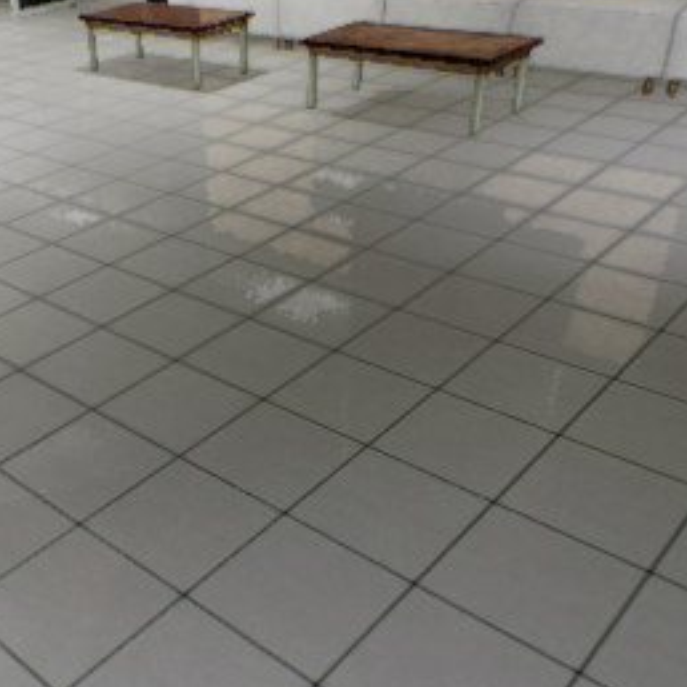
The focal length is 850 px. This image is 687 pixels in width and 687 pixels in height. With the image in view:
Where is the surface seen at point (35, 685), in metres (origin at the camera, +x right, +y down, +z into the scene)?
(-0.86, 0.96, 2.21)

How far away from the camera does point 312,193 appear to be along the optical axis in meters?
5.57

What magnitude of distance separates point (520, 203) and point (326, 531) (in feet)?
10.3

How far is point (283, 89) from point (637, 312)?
451cm

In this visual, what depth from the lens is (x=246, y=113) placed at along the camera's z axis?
7.15 metres

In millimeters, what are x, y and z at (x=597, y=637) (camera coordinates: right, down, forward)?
(685, 837, 2568)

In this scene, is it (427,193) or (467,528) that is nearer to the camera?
(467,528)

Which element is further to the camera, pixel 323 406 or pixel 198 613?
pixel 323 406

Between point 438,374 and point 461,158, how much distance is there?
279 cm

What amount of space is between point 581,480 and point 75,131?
5.14 meters

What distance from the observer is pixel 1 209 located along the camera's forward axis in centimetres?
528

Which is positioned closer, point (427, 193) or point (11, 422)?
point (11, 422)

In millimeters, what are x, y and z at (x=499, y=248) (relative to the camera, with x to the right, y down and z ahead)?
(768, -489, 4877)

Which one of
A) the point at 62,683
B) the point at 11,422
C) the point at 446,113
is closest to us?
the point at 62,683

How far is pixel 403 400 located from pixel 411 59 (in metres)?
3.80

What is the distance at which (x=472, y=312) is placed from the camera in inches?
167

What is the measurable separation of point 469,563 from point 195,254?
2.59m

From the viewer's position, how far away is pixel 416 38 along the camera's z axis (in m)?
6.90

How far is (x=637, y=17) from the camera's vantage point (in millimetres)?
7217

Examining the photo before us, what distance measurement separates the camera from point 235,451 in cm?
320

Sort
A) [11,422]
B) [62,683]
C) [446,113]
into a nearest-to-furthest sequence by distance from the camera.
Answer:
[62,683] < [11,422] < [446,113]

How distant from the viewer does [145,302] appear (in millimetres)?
4223

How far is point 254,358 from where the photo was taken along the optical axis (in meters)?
3.80
